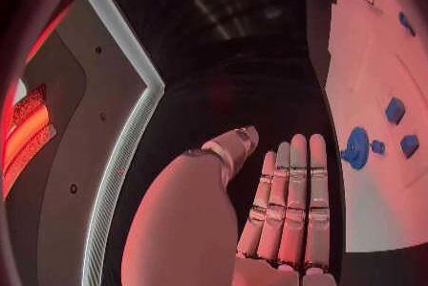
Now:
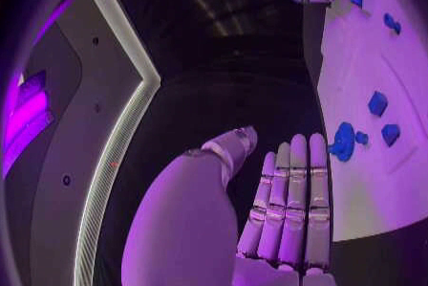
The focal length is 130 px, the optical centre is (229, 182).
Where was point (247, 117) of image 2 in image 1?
[251, 119]
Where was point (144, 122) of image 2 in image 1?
[150, 130]
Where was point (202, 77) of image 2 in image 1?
[205, 81]
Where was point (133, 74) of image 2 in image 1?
[137, 81]
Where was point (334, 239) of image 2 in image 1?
[346, 249]
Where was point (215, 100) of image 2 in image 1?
[220, 105]
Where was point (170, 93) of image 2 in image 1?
[174, 99]
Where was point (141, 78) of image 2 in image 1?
[146, 86]
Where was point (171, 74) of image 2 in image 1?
[175, 80]
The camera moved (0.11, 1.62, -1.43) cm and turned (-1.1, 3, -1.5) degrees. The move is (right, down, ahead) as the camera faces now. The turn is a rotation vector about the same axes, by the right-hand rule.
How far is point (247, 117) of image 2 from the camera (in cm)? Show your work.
In image 1: (251, 119)
Lens distortion: too large to triangulate
Estimated depth ≈ 80.1 cm
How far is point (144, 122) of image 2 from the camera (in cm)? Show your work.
In image 1: (150, 130)
Lens distortion: too large to triangulate
Estimated depth ≈ 117.0 cm
